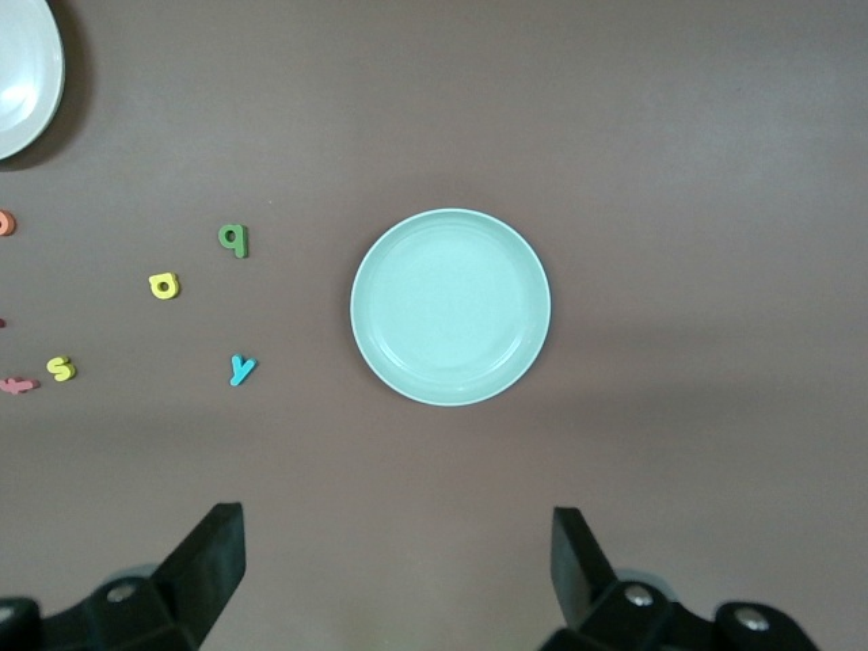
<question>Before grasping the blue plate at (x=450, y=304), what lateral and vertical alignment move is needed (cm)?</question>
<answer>2.8 cm right and 3.9 cm up, roughly.</answer>
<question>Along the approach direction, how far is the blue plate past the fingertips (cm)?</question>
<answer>Still 38.5 cm.</answer>
